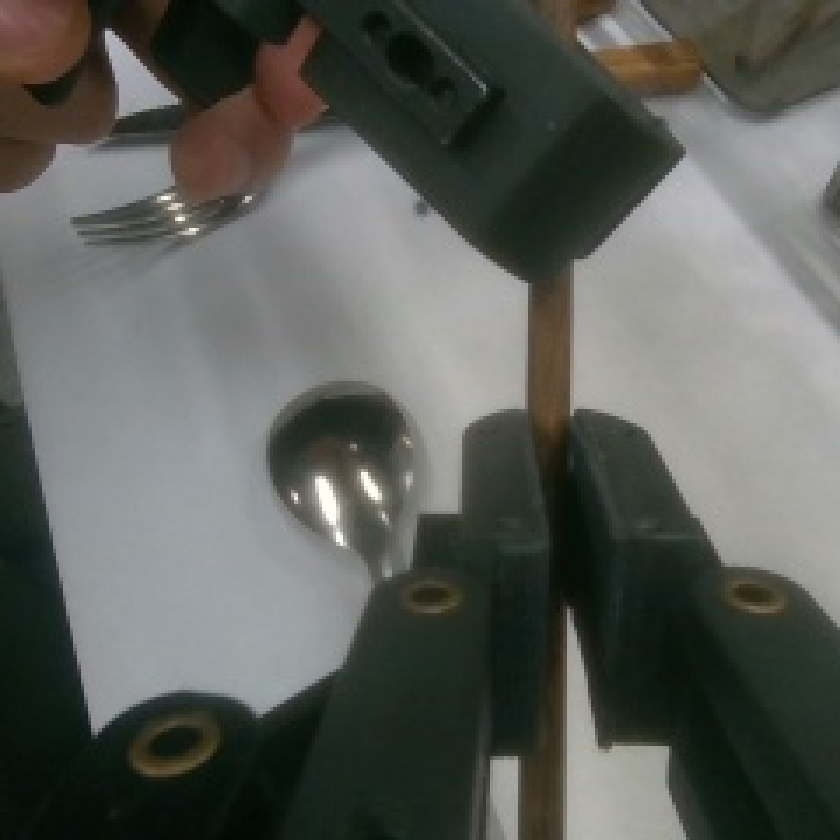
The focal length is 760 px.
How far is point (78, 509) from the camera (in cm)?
19.7
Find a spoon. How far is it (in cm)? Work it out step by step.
Position in the image: (341, 446)
Edges: (329, 536), (353, 384)
Size in pixels = √((353 − 329)² + (536 − 384)²) = 154 px
Real size ≈ 4.2 cm
Distance = focal length × real size ÷ size in pixels = 760 × 4.2 ÷ 154 = 20.7 cm
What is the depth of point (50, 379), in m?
0.215
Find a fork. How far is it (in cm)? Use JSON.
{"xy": [159, 218], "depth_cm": 23.7}
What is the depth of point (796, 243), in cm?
22.8
